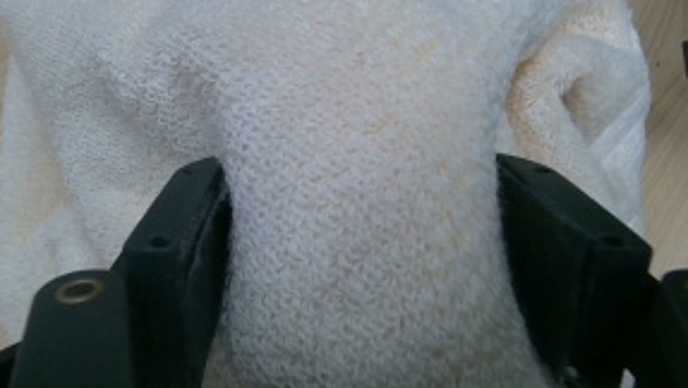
Input: I'd like the distance from the camera to the spot at (202, 142). I need it in cm. Tell me briefly.
Output: Around 10.5 cm.
Input: Which is farther from the spot the photo was taken from, the spot at (559, 68) or the spot at (459, 372)? Tell me briefly.
Output: The spot at (559, 68) is further.
Input: How far is the spot at (415, 29) from me, looking through this camera in cm? Tell me briefly.
Output: It's roughly 9.5 cm from the lens.
Input: What's the distance to the spot at (449, 199) from the camera position in cm? Tell me briefly.
Output: Around 8.7 cm.
Input: Work out how far the spot at (360, 80) is from the camera's viewpoint. I need it in cm. Tell me briefly.
Output: 9.1 cm, roughly.
